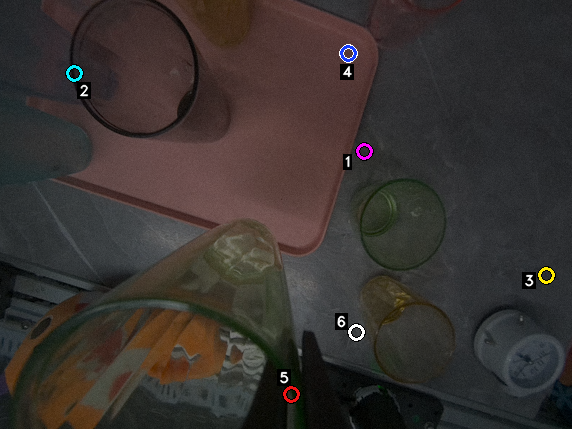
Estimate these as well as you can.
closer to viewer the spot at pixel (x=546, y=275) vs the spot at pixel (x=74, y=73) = spot at pixel (x=74, y=73)
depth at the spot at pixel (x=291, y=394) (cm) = 7.2
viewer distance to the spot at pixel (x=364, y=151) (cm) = 30.8
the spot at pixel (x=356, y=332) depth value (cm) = 34.3
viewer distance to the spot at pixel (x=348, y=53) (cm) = 28.9
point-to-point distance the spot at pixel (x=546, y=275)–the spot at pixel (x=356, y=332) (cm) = 27.4
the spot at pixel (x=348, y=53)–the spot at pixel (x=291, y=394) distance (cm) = 32.7
